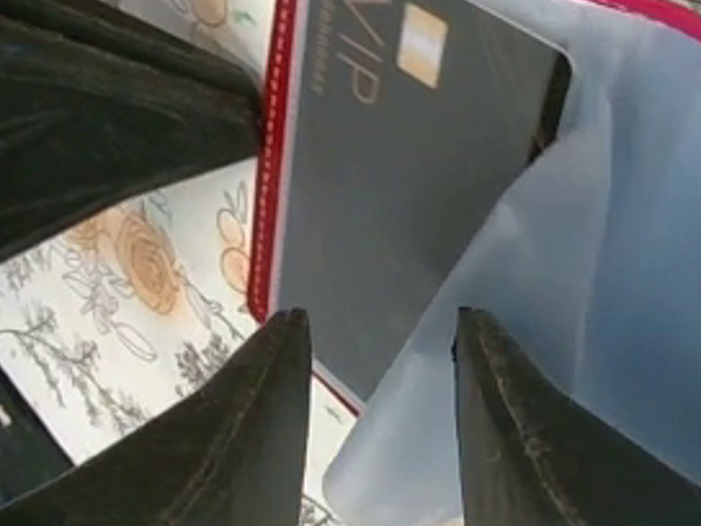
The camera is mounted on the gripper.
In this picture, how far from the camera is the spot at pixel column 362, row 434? It's 0.175m away.
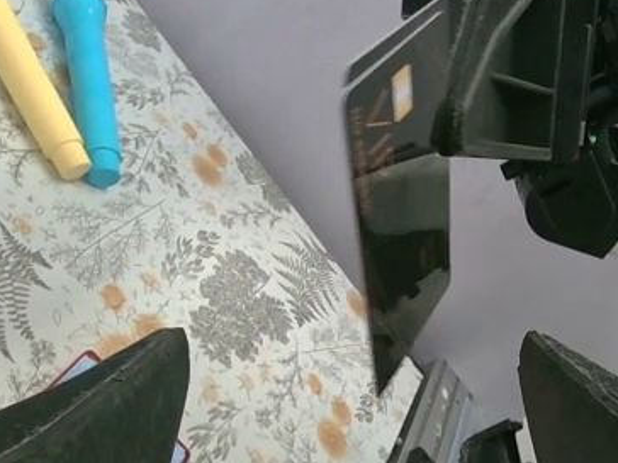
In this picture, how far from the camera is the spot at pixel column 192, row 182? It's 0.686m away.
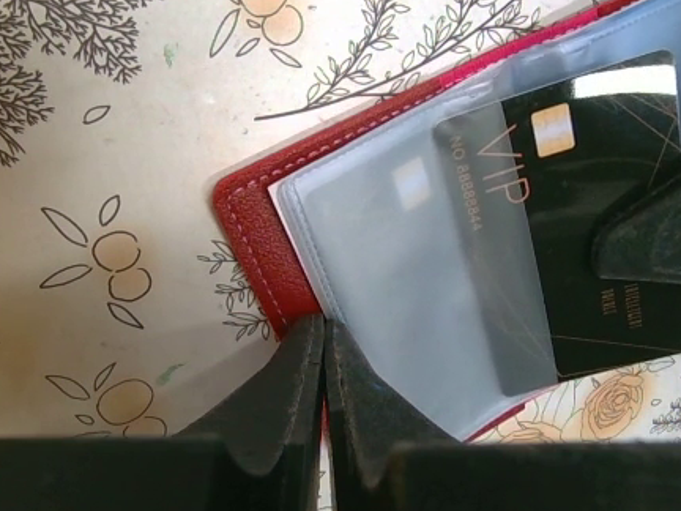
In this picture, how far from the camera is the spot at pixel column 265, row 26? It's 0.125m away.
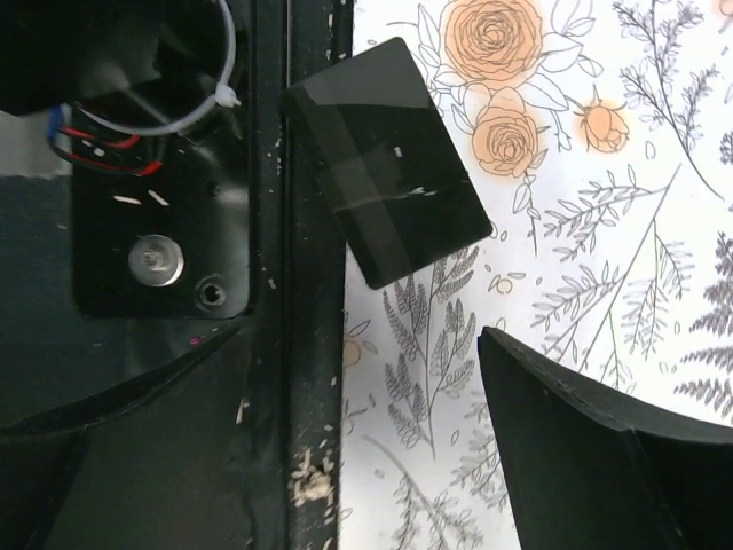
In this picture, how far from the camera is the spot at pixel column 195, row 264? It's 0.173m away.
